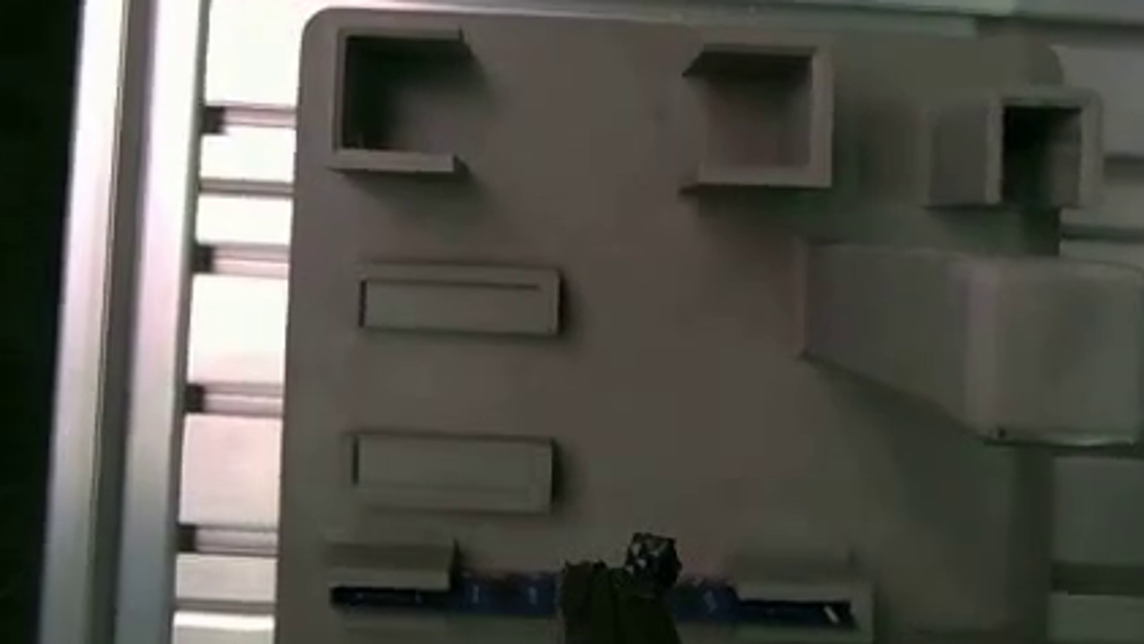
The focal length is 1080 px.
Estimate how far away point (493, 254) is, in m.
0.30
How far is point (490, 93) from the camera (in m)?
0.30
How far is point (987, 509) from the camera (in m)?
0.30
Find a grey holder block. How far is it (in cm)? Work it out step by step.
Position in the image: (1025, 349)
Endpoints: (970, 429), (983, 255)
Apparent size = √((983 - 970)² + (429 - 255)²) = 174 px
Physical size ≈ 2.7 cm
Depth = focal length × physical size / apparent size = 1080 × 2.7 / 174 = 16.8 cm
